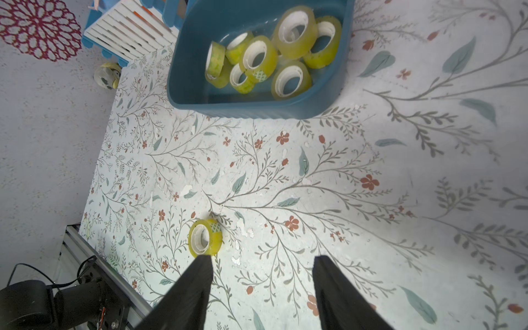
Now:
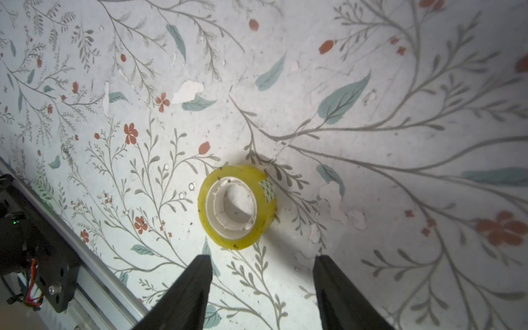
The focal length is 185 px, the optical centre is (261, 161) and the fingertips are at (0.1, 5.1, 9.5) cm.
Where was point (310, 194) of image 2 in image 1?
[233, 226]
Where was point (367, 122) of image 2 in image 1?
[247, 190]
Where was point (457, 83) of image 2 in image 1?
[269, 171]
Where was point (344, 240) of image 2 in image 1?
[247, 244]
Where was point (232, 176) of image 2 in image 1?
[200, 224]
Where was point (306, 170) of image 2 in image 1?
[231, 215]
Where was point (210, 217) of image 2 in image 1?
[193, 246]
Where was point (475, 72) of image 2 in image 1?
[273, 167]
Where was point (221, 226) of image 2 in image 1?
[198, 250]
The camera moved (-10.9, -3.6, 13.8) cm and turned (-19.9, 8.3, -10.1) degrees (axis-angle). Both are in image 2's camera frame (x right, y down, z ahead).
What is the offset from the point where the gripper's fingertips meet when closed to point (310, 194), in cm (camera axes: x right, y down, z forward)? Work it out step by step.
In image 1: (233, 226)
Lens distortion: small
With the camera's turn undone = (233, 226) rotated by (19.9, -8.3, 10.1) degrees = (202, 152)
Parallax in x = 202 - 310 = -108 px
Pixels from centre = 202 - 261 = -59 px
Depth = (focal length * move right - pixels from centre * move ahead) / parallax = (185 * (-10.9) - (-59) * 13.8) / (-108) = (-2016.5 - (-814.2)) / (-108) = -1202.3 / (-108) = 11.1 cm
Right of the camera ~ 3.0 cm
Down from the camera ~ 1.8 cm
Offset = (right, down, depth) - fingertips = (3.0, 1.8, 11.1) - (0.1, 5.1, 9.5) = (2.9, -3.3, 1.6) cm
If I closed now, would that point be between the fingertips? no
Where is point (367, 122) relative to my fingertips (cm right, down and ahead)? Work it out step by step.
In image 1: (247, 190)
Lens distortion: small
With the camera's turn undone = (247, 190) rotated by (19.9, -8.3, 10.1) degrees = (220, 120)
Parallax in x = 220 - 367 = -147 px
Pixels from centre = 220 - 261 = -41 px
Depth = (focal length * move right - pixels from centre * move ahead) / parallax = (185 * (-10.9) - (-41) * 13.8) / (-147) = (-2016.5 - (-565.8)) / (-147) = -1450.7 / (-147) = 9.9 cm
Right of the camera = (x - centre x) * depth / focal length = (367 - 261) * 9.9 / 185 = 5.7 cm
Down from the camera = (y - centre y) * depth / focal length = (122 - 161) * 9.9 / 185 = -2.1 cm
Offset = (right, down, depth) - fingertips = (5.7, -2.1, 9.9) - (0.1, 5.1, 9.5) = (5.6, -7.2, 0.4) cm
If I closed now, would that point be between the fingertips? no
